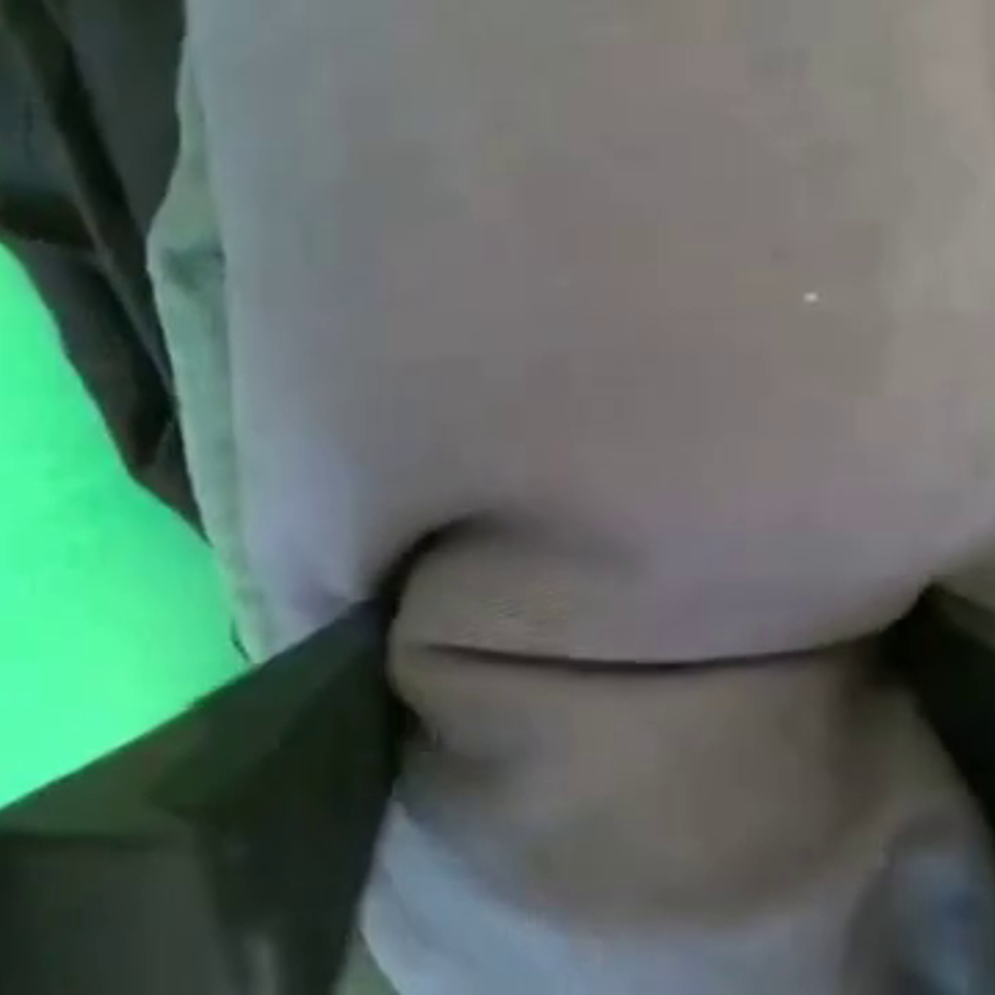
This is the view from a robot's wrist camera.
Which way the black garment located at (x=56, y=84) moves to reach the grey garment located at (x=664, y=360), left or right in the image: right.
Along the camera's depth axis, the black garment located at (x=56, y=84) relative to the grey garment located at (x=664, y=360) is farther.
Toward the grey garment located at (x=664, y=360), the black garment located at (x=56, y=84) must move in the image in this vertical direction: down.
